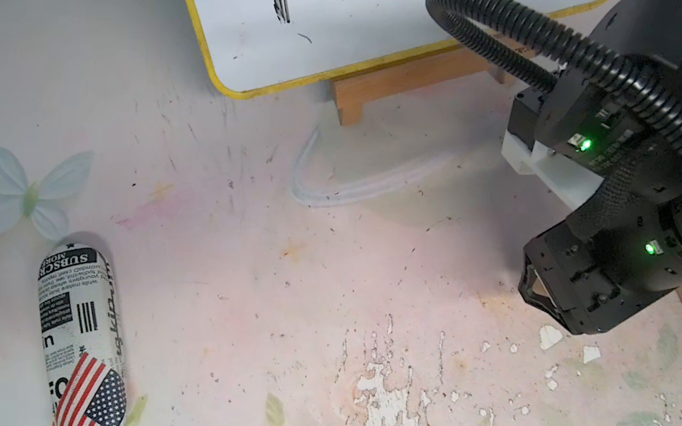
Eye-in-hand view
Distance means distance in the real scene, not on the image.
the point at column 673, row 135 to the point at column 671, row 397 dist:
29.9 centimeters
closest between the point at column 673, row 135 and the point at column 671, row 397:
The point at column 673, row 135
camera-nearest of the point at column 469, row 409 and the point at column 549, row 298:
The point at column 549, row 298
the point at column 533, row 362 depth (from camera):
36.3 centimeters
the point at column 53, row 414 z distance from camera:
32.5 centimeters
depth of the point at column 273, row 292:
38.1 centimeters
